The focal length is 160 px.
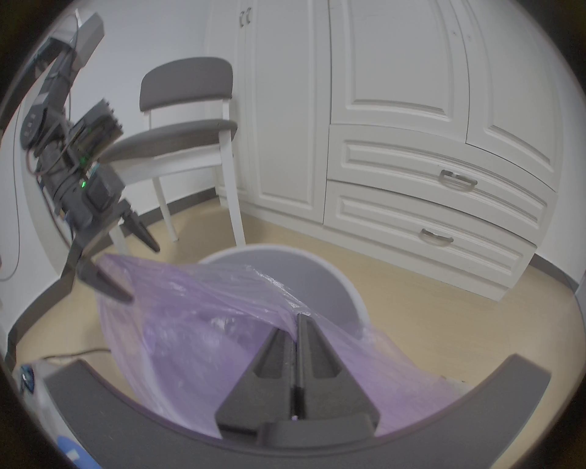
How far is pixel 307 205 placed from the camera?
63.1 cm

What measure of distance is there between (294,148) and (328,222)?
1.026ft

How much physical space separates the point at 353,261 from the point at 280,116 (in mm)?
611

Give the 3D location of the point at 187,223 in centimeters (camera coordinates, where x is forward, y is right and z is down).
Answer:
(83.7, -63.0, -7.0)

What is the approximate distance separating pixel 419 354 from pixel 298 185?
659 millimetres

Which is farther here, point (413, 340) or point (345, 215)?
point (345, 215)

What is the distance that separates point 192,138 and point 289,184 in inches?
16.79

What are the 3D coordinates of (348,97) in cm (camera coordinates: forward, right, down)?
(36.2, 16.4, -40.8)

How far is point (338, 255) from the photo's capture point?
1.941 feet

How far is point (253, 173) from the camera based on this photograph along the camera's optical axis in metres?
0.728

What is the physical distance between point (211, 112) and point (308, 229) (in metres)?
0.857

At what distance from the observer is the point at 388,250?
51.3 cm

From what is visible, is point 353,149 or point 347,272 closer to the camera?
point 353,149

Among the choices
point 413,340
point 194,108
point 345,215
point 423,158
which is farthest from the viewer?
point 194,108

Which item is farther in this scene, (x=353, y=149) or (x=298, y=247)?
(x=298, y=247)

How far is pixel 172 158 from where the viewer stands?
0.256m

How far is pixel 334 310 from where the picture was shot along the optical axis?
7.12 inches

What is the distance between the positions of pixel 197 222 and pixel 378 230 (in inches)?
36.41

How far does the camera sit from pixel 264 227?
78.4 centimetres

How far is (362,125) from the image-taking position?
1.252ft

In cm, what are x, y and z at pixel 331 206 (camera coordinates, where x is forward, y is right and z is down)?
(57.2, 14.4, -10.7)

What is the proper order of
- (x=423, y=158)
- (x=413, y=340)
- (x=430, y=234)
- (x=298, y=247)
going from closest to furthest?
(x=413, y=340) → (x=423, y=158) → (x=430, y=234) → (x=298, y=247)

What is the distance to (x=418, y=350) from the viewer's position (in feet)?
0.856
